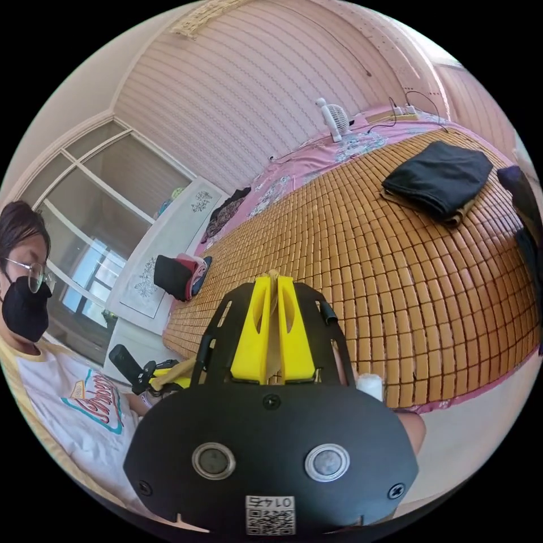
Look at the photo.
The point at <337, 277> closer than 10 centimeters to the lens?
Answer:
No
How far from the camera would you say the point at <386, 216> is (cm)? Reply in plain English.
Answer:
The depth of the point at <386, 216> is 29.8 centimeters.
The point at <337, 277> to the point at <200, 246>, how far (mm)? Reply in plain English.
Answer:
The estimated distance from the point at <200, 246> to the point at <337, 277> is 1394 millimeters.
